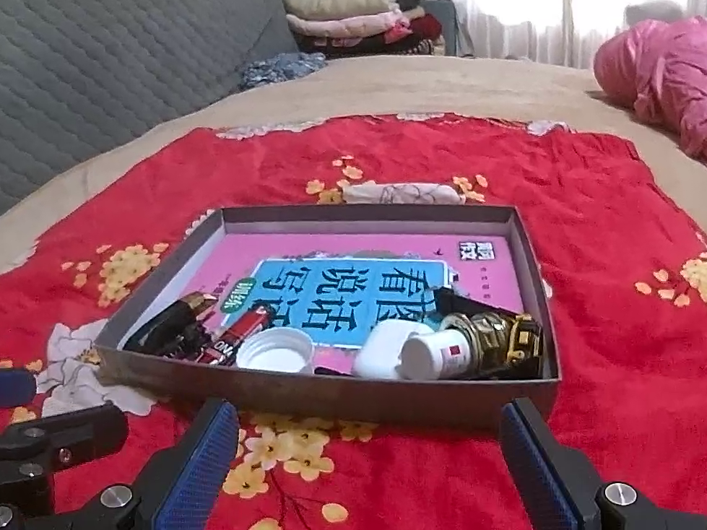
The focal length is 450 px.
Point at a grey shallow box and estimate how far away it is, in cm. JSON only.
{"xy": [323, 396], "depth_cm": 24.4}
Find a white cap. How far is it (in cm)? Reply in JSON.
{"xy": [276, 352], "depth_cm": 29.3}
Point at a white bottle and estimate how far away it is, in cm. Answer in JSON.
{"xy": [439, 356], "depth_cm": 22.7}
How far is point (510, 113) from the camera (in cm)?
84.0
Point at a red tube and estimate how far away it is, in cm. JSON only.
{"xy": [237, 338], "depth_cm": 29.6}
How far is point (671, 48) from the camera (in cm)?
69.7
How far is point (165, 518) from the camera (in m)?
0.068
